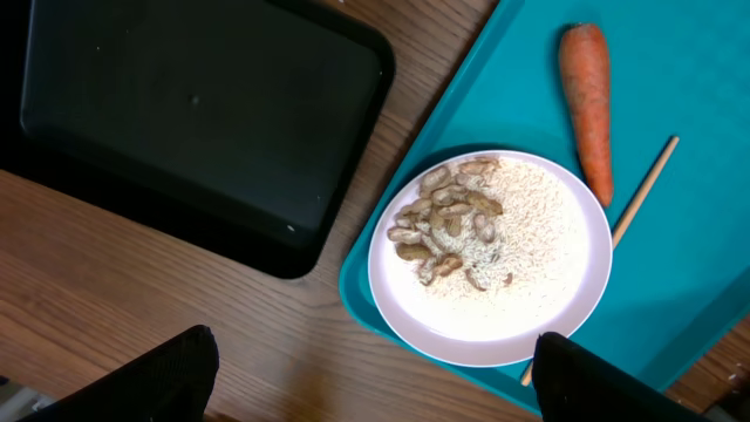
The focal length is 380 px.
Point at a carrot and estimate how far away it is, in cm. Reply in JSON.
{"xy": [581, 54], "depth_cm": 24.0}
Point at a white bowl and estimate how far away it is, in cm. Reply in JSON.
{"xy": [481, 353], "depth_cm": 32.8}
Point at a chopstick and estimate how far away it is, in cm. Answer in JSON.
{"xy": [647, 185], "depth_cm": 28.5}
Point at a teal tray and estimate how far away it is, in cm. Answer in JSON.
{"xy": [675, 299], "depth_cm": 31.8}
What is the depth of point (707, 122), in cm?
27.0
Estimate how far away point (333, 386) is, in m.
0.370
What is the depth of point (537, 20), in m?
0.255
